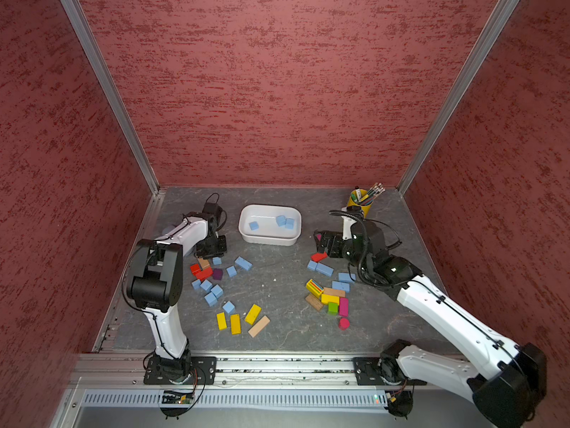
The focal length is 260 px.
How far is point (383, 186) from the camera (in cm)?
100.3
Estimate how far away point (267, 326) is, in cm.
83.9
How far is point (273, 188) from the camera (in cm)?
124.4
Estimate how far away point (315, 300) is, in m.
0.885
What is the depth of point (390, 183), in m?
1.244
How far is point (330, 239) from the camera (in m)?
0.698
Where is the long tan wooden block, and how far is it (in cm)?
(255, 329), 82.1 cm
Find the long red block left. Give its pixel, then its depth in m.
(195, 269), 0.934 m
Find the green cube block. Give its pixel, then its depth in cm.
(332, 309), 84.6 cm
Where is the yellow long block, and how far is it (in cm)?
(252, 315), 85.0 cm
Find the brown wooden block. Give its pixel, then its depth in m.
(310, 298), 0.886 m
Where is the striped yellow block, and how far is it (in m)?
(312, 286), 0.899 m
